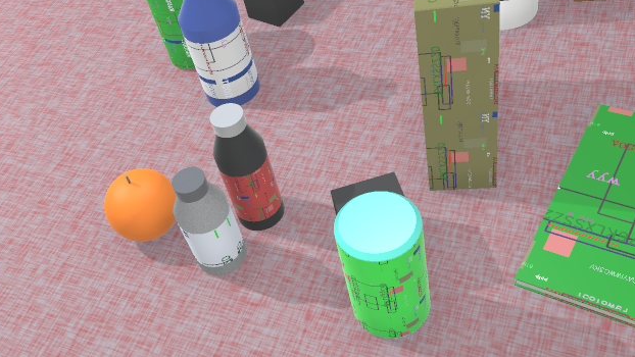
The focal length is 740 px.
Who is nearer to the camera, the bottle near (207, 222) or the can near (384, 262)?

The can.

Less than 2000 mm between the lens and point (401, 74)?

Yes.

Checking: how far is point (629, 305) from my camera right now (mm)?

About 600 mm.

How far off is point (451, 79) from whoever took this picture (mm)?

About 613 mm.

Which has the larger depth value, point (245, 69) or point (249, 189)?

Point (245, 69).

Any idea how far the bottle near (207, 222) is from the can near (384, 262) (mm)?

About 178 mm.

